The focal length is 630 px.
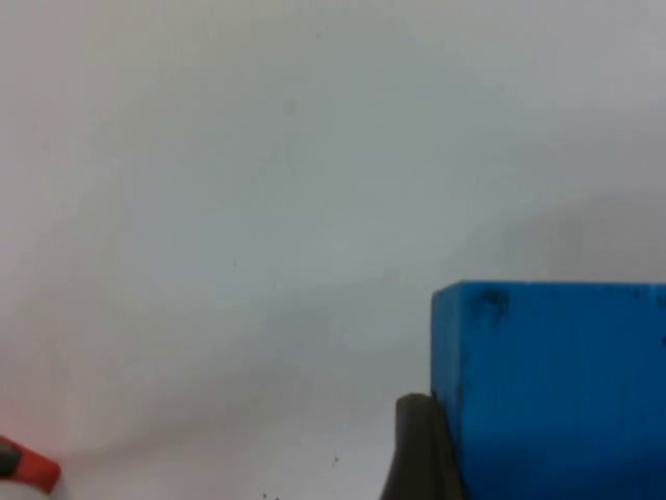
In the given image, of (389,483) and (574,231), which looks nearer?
(389,483)

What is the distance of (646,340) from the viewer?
0.317 feet

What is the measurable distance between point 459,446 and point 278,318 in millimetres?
145

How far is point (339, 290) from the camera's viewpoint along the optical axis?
23.7 centimetres

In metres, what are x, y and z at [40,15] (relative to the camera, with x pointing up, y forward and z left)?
(0.101, 0.255, 0.116)

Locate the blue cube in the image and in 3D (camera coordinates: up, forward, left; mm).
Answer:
[557,380], at (-17, 97, -34)

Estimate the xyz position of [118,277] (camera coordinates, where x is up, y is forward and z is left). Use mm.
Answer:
(-4, 239, 80)

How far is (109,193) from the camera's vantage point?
244 millimetres

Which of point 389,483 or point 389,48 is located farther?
point 389,48

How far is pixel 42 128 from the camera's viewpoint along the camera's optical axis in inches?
9.76

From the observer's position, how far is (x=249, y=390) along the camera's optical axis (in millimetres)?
232

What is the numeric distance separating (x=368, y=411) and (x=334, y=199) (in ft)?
0.264

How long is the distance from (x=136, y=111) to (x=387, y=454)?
0.528 feet

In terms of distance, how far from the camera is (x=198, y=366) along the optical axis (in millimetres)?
234

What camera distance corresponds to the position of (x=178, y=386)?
0.233 meters

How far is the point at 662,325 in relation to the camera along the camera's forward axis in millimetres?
97
